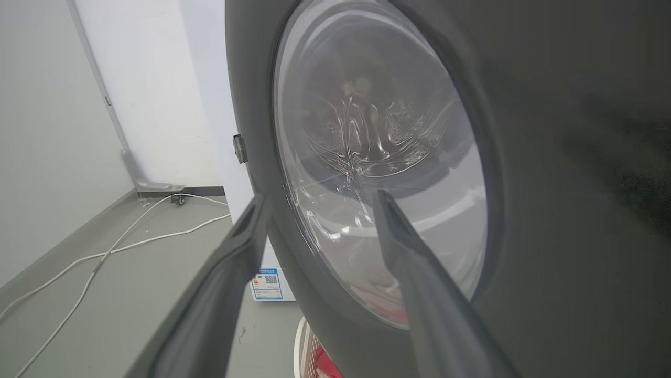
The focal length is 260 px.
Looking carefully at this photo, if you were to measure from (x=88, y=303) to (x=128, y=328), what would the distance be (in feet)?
0.635

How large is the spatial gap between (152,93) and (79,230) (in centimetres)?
57.0

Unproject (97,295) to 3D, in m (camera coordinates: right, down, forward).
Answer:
(-0.697, 0.334, 0.724)

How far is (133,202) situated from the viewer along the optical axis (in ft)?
3.765

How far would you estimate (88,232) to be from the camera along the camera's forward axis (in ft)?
3.053

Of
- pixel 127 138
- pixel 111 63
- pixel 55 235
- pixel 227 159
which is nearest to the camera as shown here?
pixel 227 159

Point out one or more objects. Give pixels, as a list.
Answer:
- wall (41, 132)
- door (523, 157)

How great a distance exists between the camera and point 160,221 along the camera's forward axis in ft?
3.418

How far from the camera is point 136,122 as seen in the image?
1.032 m

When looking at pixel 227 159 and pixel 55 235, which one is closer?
pixel 227 159

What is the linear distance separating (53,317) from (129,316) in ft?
0.761

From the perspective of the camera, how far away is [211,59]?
38.6 centimetres

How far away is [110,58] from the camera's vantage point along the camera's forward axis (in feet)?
2.992

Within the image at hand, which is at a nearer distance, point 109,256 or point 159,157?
point 109,256

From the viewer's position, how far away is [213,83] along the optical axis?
0.402 m

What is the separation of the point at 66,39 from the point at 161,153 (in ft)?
1.609

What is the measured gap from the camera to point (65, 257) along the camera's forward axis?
33.27 inches

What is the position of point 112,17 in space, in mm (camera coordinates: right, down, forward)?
(-770, -573, 847)
